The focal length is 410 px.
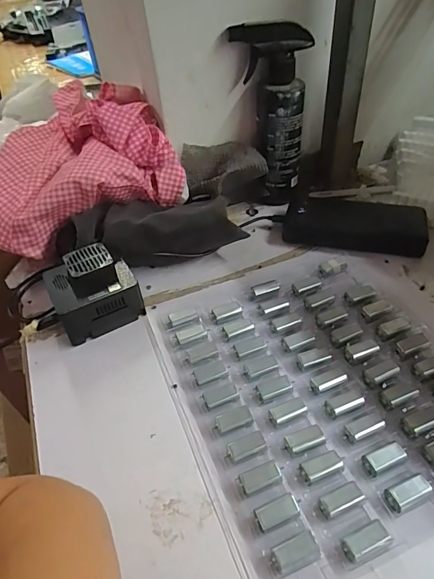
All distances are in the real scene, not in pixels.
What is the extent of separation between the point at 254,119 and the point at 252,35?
94 mm

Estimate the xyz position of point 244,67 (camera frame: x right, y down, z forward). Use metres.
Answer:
(0.031, -0.251, 0.458)

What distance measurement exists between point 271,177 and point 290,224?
0.071 meters

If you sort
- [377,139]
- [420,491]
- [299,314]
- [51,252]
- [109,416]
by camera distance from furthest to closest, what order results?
[377,139] → [51,252] → [299,314] → [109,416] → [420,491]

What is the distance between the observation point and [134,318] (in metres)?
0.405

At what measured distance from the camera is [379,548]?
9.66 inches

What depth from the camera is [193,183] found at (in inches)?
20.98

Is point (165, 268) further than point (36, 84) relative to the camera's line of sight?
No

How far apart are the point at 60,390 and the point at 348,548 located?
0.253 metres

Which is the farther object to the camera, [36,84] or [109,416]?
[36,84]

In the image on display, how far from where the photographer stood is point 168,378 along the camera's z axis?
35.4cm

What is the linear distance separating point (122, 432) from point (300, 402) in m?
0.144

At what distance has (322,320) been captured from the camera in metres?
0.380

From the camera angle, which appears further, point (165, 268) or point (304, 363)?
point (165, 268)

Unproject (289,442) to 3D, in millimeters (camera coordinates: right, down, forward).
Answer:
(53, 112, 297)

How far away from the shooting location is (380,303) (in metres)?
0.389

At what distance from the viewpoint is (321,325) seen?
376 mm

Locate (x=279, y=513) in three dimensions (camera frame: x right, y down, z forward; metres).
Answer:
(0.041, 0.145, 0.263)

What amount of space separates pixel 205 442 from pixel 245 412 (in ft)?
0.124

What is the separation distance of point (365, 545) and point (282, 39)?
0.463m

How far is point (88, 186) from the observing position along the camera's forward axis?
427 mm

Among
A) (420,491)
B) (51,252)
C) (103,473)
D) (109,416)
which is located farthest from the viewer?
(51,252)

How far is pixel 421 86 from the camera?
1.909 feet
